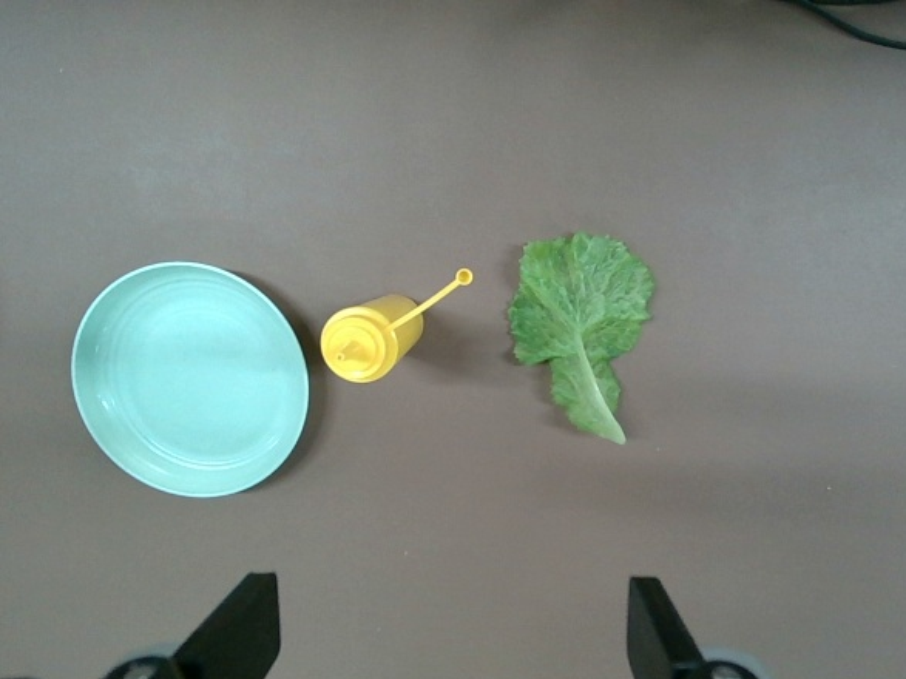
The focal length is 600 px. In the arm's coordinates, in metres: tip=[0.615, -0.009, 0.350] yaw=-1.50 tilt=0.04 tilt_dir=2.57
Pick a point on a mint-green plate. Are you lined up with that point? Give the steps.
Mint-green plate: at (190, 378)
Where the gripper would land: (492, 381)
Gap right in the picture ≈ -0.257 m
Gap up in the picture ≈ 0.006 m
Picture right, in the arm's axes = (cos(yaw), sin(yaw)) = (cos(-1.50), sin(-1.50)) = (0.071, -0.997)
Picture up, in the arm's axes = (-sin(yaw), cos(yaw)) = (0.997, 0.071)
Move = gap right × picture right + gap up × picture up = -0.257 × (0.071, -0.997) + 0.006 × (0.997, 0.071) = (-0.012, 0.257) m
Goal = tip + move = (0.615, -0.009) + (-0.012, 0.257) = (0.603, 0.248) m
Length of the move = √((-0.012)² + 0.257²) = 0.257 m
Lined up (within 0.02 m)? 0.257 ≥ 0.02, so no
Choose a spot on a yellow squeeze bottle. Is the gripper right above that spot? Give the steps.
Yellow squeeze bottle: at (366, 340)
Where the gripper would land: (492, 381)
Gap right in the picture ≈ -0.070 m
Gap up in the picture ≈ 0.050 m
Picture right, in the arm's axes = (cos(yaw), sin(yaw)) = (cos(-1.50), sin(-1.50)) = (0.071, -0.997)
Picture up, in the arm's axes = (-sin(yaw), cos(yaw)) = (0.997, 0.071)
Move = gap right × picture right + gap up × picture up = -0.070 × (0.071, -0.997) + 0.050 × (0.997, 0.071) = (0.045, 0.073) m
Goal = tip + move = (0.615, -0.009) + (0.045, 0.073) = (0.660, 0.064) m
Length of the move = √(0.045² + 0.073²) = 0.086 m
Lined up (within 0.02 m)? 0.086 ≥ 0.02, so no
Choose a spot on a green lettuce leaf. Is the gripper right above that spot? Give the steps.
Green lettuce leaf: at (579, 317)
Where the gripper would land: (492, 381)
Gap right in the picture ≈ 0.071 m
Gap up in the picture ≈ 0.054 m
Picture right, in the arm's axes = (cos(yaw), sin(yaw)) = (cos(-1.50), sin(-1.50)) = (0.071, -0.997)
Picture up, in the arm's axes = (-sin(yaw), cos(yaw)) = (0.997, 0.071)
Move = gap right × picture right + gap up × picture up = 0.071 × (0.071, -0.997) + 0.054 × (0.997, 0.071) = (0.059, -0.067) m
Goal = tip + move = (0.615, -0.009) + (0.059, -0.067) = (0.674, -0.076) m
Length of the move = √(0.059² + (-0.067)²) = 0.089 m
Lined up (within 0.02 m)? 0.089 ≥ 0.02, so no
